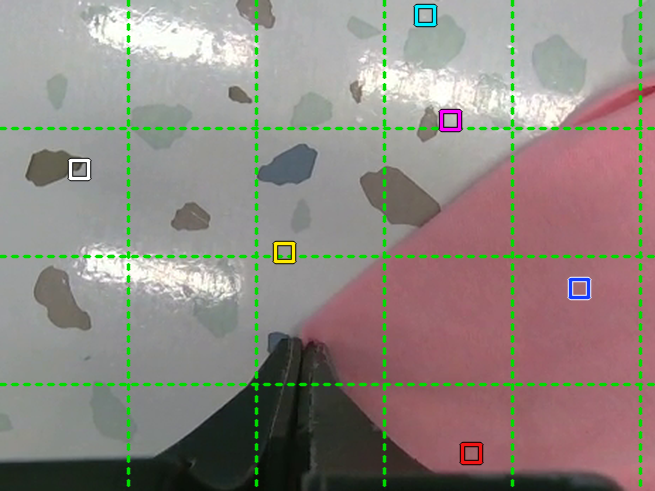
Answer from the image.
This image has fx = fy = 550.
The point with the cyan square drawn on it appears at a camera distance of 13.6 cm.
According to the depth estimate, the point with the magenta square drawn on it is 14.0 cm from the camera.
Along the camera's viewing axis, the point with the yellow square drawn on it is 14.7 cm out.
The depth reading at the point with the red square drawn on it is 15.0 cm.
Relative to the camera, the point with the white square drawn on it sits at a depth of 14.4 cm.
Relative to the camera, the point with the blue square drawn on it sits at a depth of 14.0 cm.
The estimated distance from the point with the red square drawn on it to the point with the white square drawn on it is 13.0 cm.
